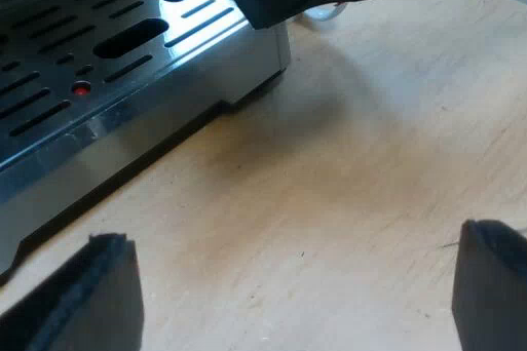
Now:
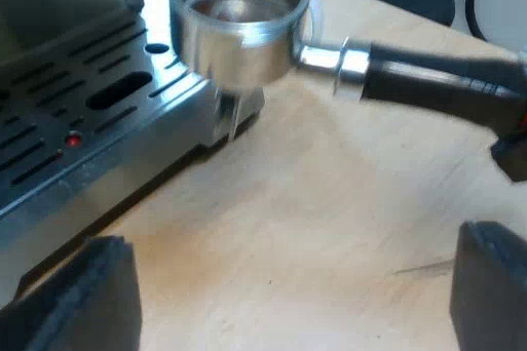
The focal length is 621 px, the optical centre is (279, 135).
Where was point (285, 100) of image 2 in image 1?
[310, 59]
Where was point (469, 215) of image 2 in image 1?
[521, 184]
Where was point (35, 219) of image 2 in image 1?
[38, 174]
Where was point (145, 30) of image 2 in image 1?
out of view
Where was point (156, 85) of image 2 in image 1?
[174, 34]
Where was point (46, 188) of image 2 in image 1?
[51, 140]
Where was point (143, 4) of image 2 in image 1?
out of view
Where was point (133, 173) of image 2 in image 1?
[148, 129]
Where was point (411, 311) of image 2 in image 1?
hidden
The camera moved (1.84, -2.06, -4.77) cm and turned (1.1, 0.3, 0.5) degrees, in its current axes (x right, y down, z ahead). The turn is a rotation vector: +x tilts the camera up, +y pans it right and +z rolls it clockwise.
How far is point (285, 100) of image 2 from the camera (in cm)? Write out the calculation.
Match in image 1: (310, 59)
Lens distortion: small
Corrected for the turn = (310, 59) rotated by (-1.1, -0.3, -0.5) degrees = (306, 71)
Shift in y = 71 - 100 = -29 px
Pixels from centre = 71 - 135 = -64 px
Depth = (focal length * move down - pixels from centre * move ahead) / shift = (621 * (-2.06) - (-64) * (-4.77)) / (-29) = (-1279.26 - 305.28) / (-29) = -1584.54 / (-29) = 54.6 cm
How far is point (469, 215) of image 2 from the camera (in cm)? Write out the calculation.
Match in image 1: (521, 184)
Lens distortion: small
Corrected for the turn = (521, 184) rotated by (-1.1, -0.3, -0.5) degrees = (518, 194)
Shift in x = 518 - 469 = 49 px
Pixels from centre = 518 - 279 = 239 px
Depth = (focal length * move right - pixels from centre * move ahead) / shift = (621 * 1.84 - 239 * (-4.77)) / 49 = (1142.64 - (-1140.03)) / 49 = 2282.67 / 49 = 46.6 cm
